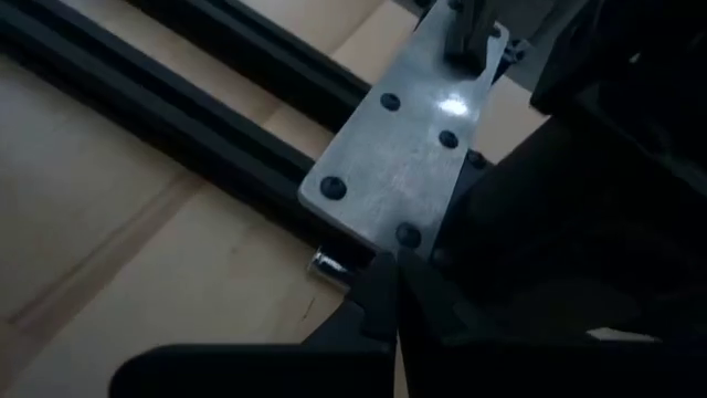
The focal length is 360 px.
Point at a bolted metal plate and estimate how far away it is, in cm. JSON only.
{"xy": [387, 155], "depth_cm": 13.8}
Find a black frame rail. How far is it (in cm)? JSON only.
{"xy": [52, 39], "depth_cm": 12.3}
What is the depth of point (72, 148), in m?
0.121
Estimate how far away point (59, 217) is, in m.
0.111
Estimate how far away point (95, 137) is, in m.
0.125
